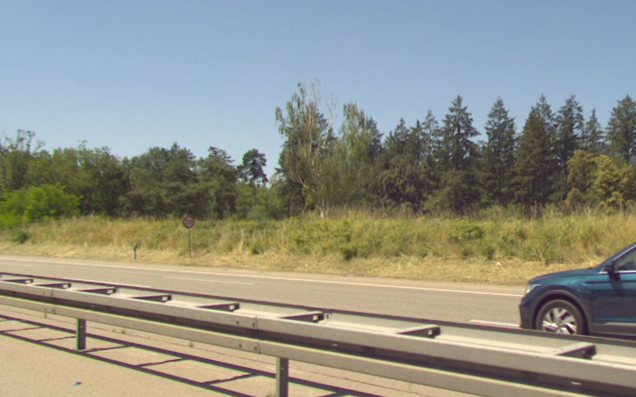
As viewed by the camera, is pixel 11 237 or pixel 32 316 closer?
pixel 32 316

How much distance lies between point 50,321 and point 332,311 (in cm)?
521

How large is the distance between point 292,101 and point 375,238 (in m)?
39.9

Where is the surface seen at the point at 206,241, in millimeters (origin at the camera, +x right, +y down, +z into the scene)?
(-6733, 2582, 46050)

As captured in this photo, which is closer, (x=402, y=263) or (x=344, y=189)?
(x=402, y=263)

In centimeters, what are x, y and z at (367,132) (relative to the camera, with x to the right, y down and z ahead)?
(502, -641, 7241)

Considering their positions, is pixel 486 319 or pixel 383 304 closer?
pixel 486 319

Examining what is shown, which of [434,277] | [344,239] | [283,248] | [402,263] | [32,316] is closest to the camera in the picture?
[32,316]

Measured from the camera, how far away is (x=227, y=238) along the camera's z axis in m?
44.5

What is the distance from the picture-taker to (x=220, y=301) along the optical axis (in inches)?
679

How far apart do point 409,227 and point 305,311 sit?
68.0ft

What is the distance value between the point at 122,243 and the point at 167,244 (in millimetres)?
6954

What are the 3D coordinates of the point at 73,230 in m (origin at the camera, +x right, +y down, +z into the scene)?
(-20.05, 2.57, 63.86)

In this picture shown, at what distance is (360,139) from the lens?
2701 inches

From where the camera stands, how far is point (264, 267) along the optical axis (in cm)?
3835

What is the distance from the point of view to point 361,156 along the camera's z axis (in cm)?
7043

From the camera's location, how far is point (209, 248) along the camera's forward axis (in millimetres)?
44926

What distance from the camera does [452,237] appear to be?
31.7 m

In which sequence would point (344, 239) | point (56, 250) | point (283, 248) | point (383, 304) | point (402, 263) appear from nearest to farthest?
point (383, 304), point (402, 263), point (344, 239), point (283, 248), point (56, 250)

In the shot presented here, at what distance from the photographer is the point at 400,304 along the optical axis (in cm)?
1686

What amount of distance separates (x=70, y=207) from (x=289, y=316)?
6473 cm

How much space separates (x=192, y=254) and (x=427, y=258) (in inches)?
721

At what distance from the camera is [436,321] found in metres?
13.0
